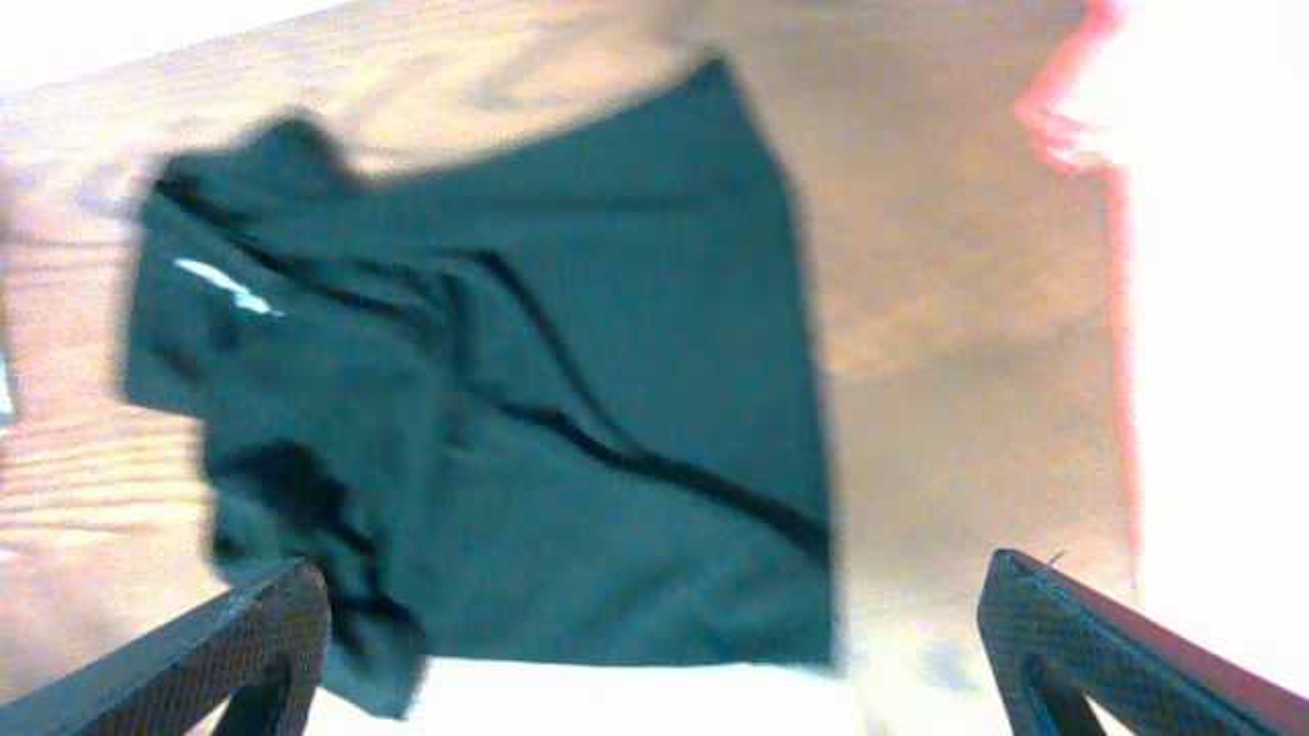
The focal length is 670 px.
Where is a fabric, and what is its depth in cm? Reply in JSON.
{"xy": [479, 348], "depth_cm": 46.3}
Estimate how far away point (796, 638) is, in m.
0.432
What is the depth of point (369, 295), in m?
0.457
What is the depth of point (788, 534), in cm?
43.7
